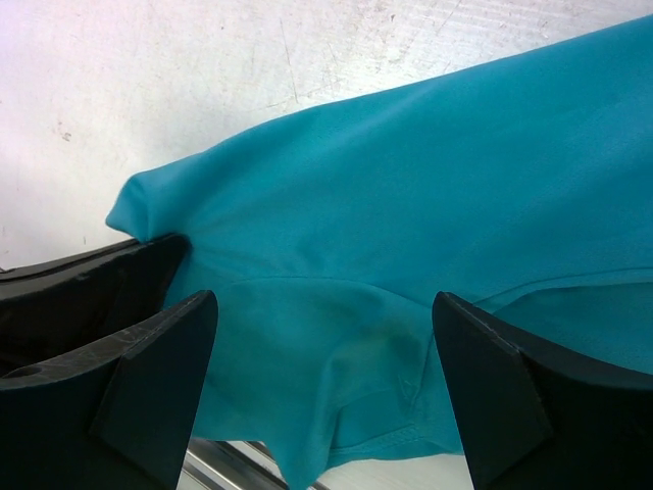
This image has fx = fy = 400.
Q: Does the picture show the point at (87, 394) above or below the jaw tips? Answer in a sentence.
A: The point at (87, 394) appears below the jaw tips in the picture.
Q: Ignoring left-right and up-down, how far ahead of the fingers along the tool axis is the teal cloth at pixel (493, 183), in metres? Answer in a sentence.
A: Projected onto the approach axis, the distance from the fingertips to the teal cloth at pixel (493, 183) comes to 0.06 metres.
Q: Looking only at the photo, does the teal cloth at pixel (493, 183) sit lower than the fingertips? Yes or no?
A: No.
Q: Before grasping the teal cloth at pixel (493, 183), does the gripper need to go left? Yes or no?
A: no
